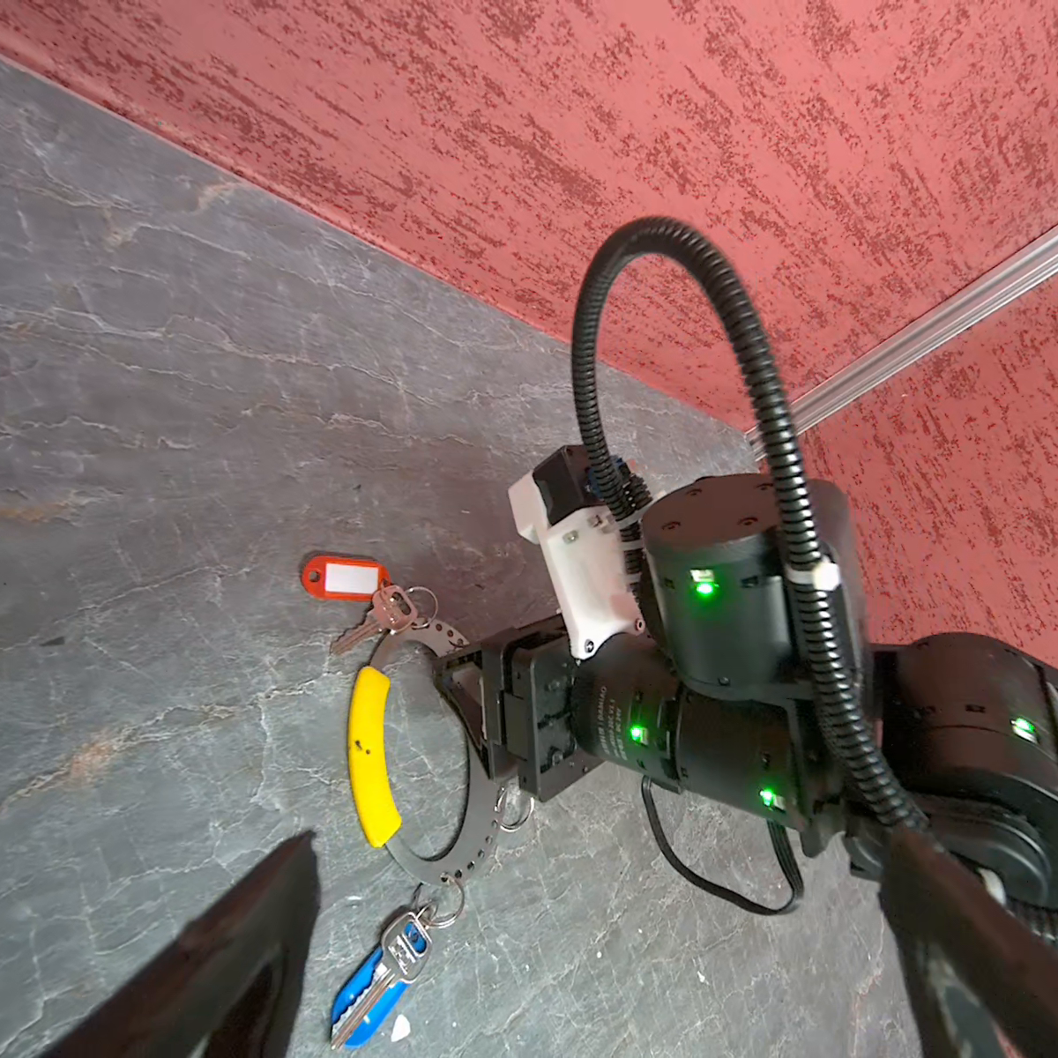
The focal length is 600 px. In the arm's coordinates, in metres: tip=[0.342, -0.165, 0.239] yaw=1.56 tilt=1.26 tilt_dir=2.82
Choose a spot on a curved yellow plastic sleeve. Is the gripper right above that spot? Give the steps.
Curved yellow plastic sleeve: pixel (369, 773)
Where the gripper would land: (170, 968)
Offset right in the image ≈ 0.058 m
Offset up in the image ≈ 0.078 m
Image right, in the arm's axes = (cos(yaw), sin(yaw)) = (cos(1.56), sin(1.56)) = (0.011, 1.000)
Image up, in the arm's axes = (-sin(yaw), cos(yaw)) = (-1.000, 0.011)
Move = offset right × image right + offset up × image up = 0.058 × (0.011, 1.000) + 0.078 × (-1.000, 0.011) = (-0.077, 0.059) m
Target = tip + move = (0.342, -0.165) + (-0.077, 0.059) = (0.265, -0.106) m
Distance to move = √((-0.077)² + 0.059²) = 0.097 m
Lined up (within 0.02 m)? 0.097 ≥ 0.02, so no
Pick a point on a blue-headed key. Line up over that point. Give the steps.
Blue-headed key: pixel (392, 967)
Where the gripper would land: (170, 968)
Offset right in the image ≈ 0.089 m
Offset up in the image ≈ 0.004 m
Image right, in the arm's axes = (cos(yaw), sin(yaw)) = (cos(1.56), sin(1.56)) = (0.011, 1.000)
Image up, in the arm's axes = (-sin(yaw), cos(yaw)) = (-1.000, 0.011)
Move = offset right × image right + offset up × image up = 0.089 × (0.011, 1.000) + 0.004 × (-1.000, 0.011) = (-0.003, 0.089) m
Target = tip + move = (0.342, -0.165) + (-0.003, 0.089) = (0.339, -0.076) m
Distance to move = √((-0.003)² + 0.089²) = 0.089 m
Lined up already (within 0.02 m)? 0.089 ≥ 0.02, so no
